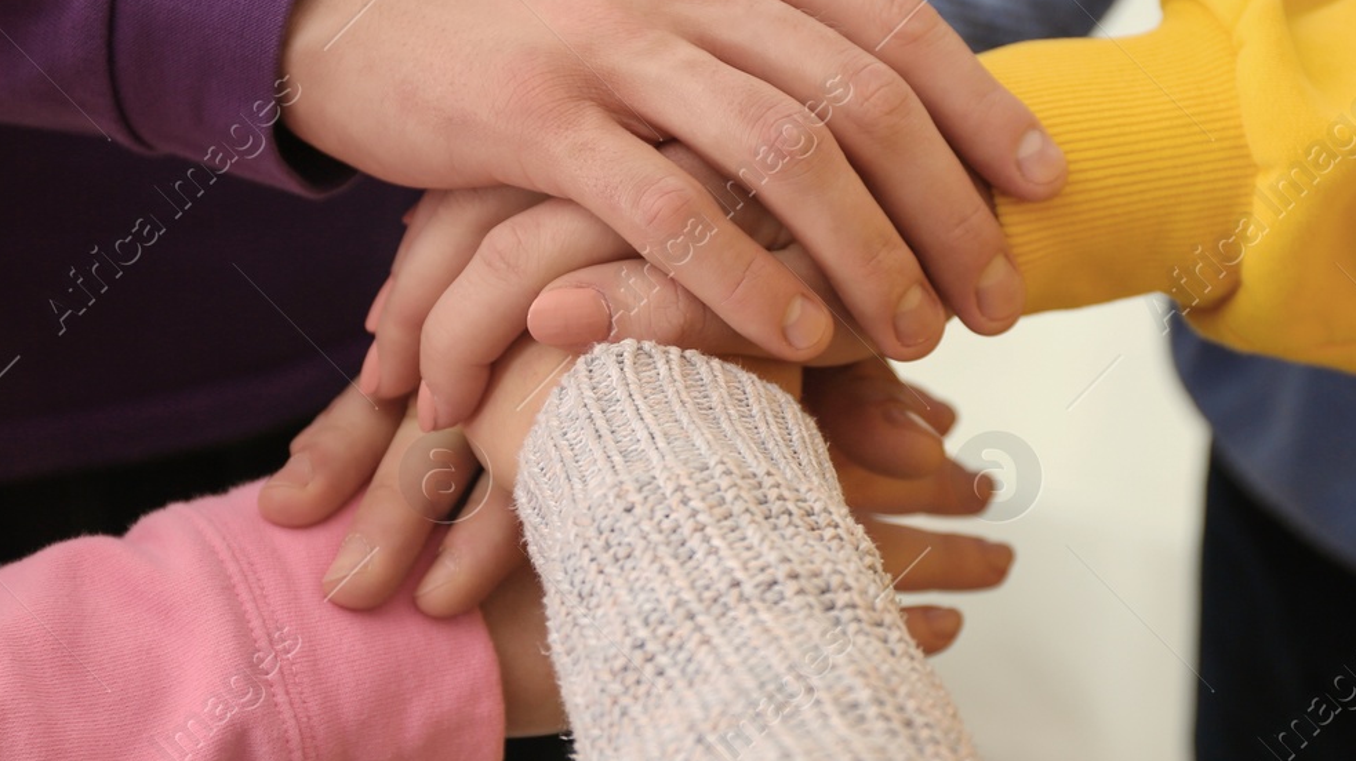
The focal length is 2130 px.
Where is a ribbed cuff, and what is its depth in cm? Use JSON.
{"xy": [1130, 164], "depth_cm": 54.1}
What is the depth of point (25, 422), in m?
0.647
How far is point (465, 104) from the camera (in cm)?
52.0
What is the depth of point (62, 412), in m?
0.651
